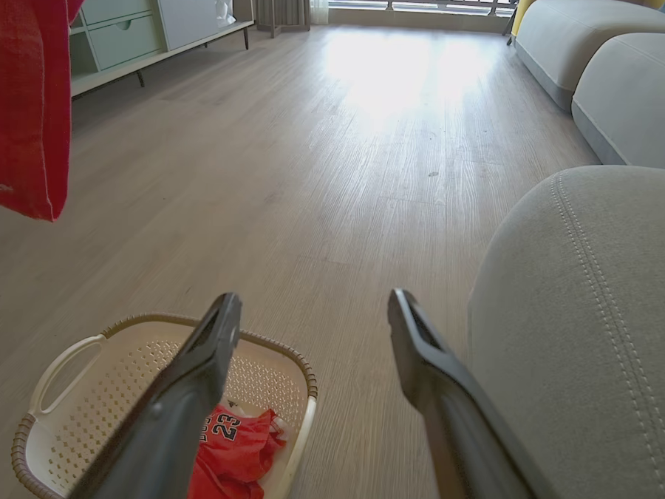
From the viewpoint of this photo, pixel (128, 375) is 47.2 cm away.
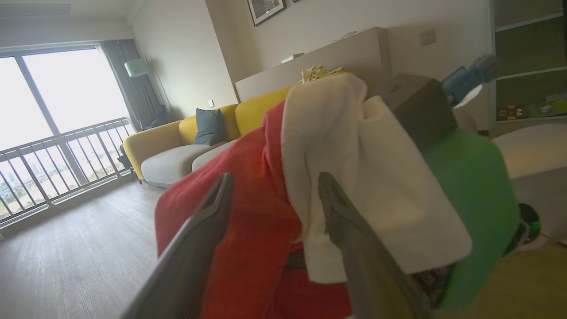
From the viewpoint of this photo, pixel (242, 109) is 175.3 cm away.
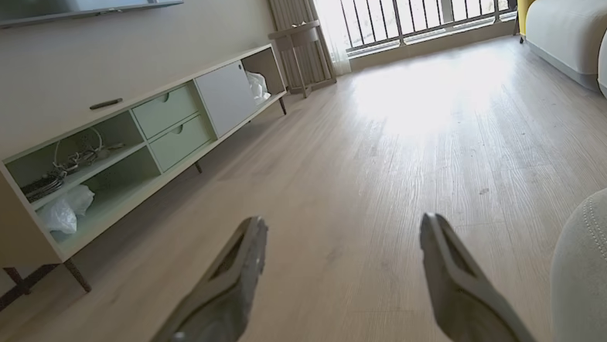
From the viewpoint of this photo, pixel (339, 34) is 316.7 cm away.
